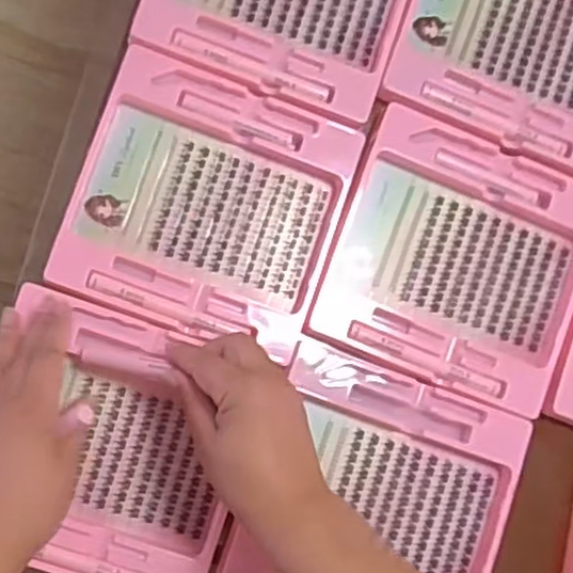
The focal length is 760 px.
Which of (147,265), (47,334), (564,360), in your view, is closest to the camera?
(47,334)

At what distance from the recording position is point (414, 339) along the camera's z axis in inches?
23.57

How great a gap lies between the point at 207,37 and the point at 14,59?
0.917m

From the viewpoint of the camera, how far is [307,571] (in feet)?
1.364

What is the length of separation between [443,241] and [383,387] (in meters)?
0.129

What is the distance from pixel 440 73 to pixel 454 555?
372 mm

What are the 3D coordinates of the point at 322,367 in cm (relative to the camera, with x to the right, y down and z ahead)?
(2.6, 6.1, 57.4)

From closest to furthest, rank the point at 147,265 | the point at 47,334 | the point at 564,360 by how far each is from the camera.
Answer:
the point at 47,334, the point at 147,265, the point at 564,360

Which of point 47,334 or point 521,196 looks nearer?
point 47,334

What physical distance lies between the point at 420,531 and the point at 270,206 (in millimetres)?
272

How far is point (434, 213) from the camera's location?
630 mm

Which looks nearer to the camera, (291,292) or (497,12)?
(291,292)

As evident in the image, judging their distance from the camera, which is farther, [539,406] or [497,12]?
[497,12]

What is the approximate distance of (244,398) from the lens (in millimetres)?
458

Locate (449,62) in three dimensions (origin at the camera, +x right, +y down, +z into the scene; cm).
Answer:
(12.5, -17.5, 64.6)

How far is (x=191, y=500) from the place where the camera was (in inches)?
21.43

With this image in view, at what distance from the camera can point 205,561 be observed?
0.532m

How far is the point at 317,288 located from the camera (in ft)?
1.930

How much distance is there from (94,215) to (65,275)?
5.6 cm

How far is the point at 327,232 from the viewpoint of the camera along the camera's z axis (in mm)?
601

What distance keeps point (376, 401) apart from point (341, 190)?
0.534 ft

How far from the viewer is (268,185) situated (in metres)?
0.597

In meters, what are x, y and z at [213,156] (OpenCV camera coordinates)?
(-0.057, -0.098, 0.591)
